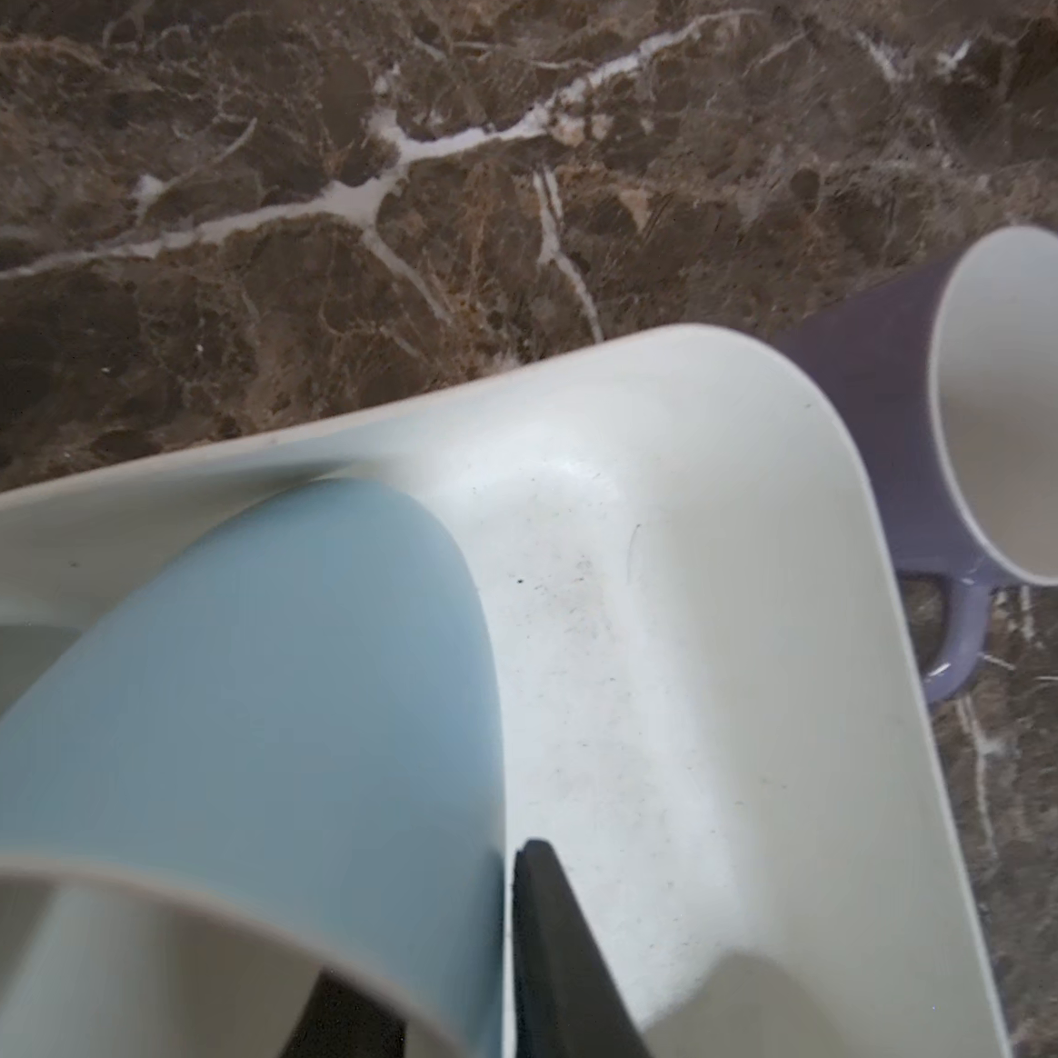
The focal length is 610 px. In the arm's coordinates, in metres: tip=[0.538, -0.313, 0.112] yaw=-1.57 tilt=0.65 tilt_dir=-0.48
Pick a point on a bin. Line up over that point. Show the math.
Bin: pixel (683, 384)
Spot straight below the gripper: (351, 749)
Error right in the picture ≈ 0.070 m
Error up in the picture ≈ 0.090 m
Picture right, in the arm's axes = (cos(yaw), sin(yaw)) = (cos(-1.57), sin(-1.57)) = (0.001, -1.000)
Picture up, in the arm's axes = (-sin(yaw), cos(yaw)) = (1.000, 0.001)
Move = error right × picture right + error up × picture up = 0.070 × (0.001, -1.000) + 0.090 × (1.000, 0.001) = (0.090, -0.070) m
Target = tip + move = (0.538, -0.313) + (0.090, -0.070) = (0.628, -0.383) m
Length of the move = √(0.090² + (-0.070)²) = 0.114 m
Lined up before the move (within 0.02 m)? 0.114 ≥ 0.02, so no
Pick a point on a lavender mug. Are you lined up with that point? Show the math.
Lavender mug: pixel (861, 393)
Spot straight below the gripper: (351, 749)
Error right in the picture ≈ 0.120 m
Error up in the picture ≈ 0.090 m
Picture right, in the arm's axes = (cos(yaw), sin(yaw)) = (cos(-1.57), sin(-1.57)) = (0.001, -1.000)
Picture up, in the arm's axes = (-sin(yaw), cos(yaw)) = (1.000, 0.001)
Move = error right × picture right + error up × picture up = 0.120 × (0.001, -1.000) + 0.090 × (1.000, 0.001) = (0.090, -0.120) m
Target = tip + move = (0.538, -0.313) + (0.090, -0.120) = (0.628, -0.433) m
Length of the move = √(0.090² + (-0.120)²) = 0.150 m
Lined up (within 0.02 m)? 0.150 ≥ 0.02, so no
